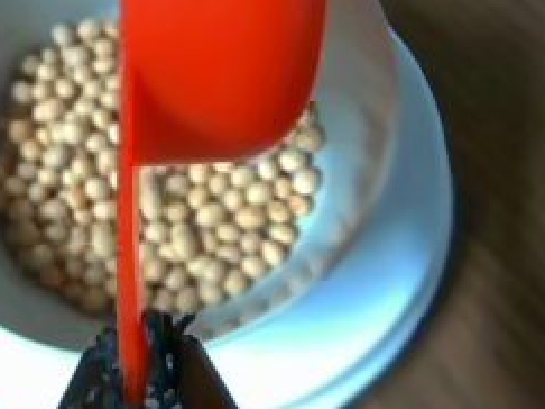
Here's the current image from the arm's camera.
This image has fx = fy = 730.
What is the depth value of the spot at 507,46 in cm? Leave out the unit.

25.8

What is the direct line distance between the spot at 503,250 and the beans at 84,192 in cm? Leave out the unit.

12.9

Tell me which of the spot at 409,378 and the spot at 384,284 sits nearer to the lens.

spot at 384,284

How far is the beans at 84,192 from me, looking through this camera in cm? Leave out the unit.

19.1

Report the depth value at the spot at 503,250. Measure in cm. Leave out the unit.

23.9

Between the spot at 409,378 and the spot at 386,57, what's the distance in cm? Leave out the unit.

10.7

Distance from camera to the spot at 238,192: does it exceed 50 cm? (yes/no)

no

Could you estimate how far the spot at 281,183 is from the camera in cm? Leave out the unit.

19.7

